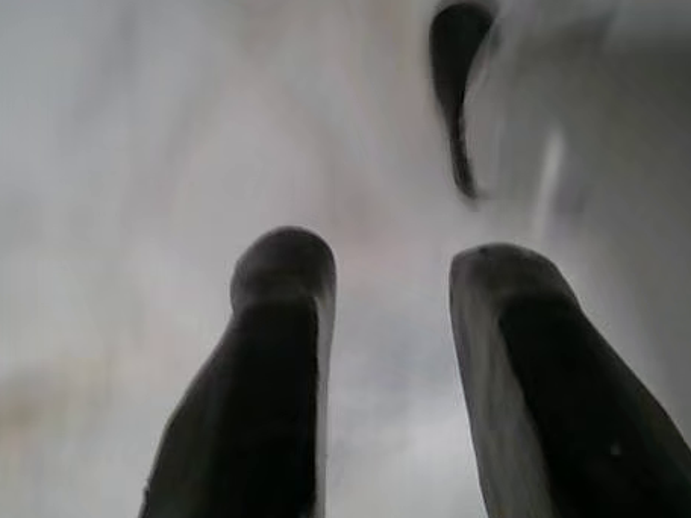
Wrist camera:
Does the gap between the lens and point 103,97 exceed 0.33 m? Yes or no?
Yes

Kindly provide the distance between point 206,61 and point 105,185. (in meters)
I'd say 0.17 m.

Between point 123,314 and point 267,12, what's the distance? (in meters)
~0.35 m

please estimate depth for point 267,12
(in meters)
Depth: 0.57 m.

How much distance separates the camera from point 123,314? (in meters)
Approximately 0.67 m.

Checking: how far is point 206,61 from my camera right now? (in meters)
Approximately 0.59 m.

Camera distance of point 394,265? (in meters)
About 0.63 m from the camera.

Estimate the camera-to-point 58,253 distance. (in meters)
Roughly 0.66 m.

